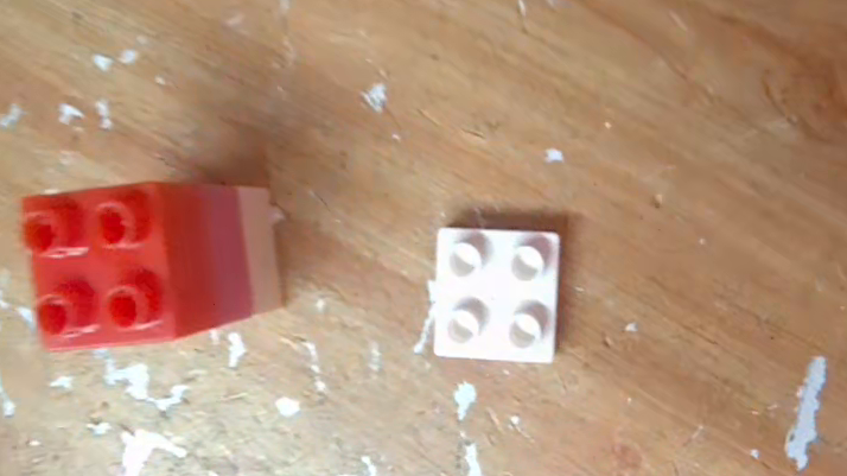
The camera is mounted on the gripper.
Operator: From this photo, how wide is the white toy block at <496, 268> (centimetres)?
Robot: 3.2cm
